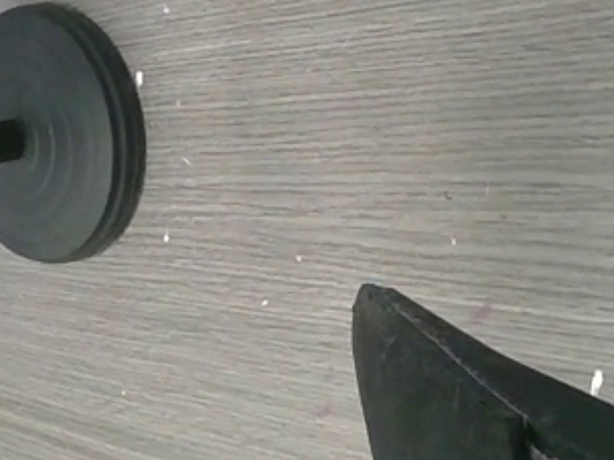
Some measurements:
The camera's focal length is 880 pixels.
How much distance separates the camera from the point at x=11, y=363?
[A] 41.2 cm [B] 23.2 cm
A

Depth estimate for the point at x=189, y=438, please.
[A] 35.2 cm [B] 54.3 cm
A

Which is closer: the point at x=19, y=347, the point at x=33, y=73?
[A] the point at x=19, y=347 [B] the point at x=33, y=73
B

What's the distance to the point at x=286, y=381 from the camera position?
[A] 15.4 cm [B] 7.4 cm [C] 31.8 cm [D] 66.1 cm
C

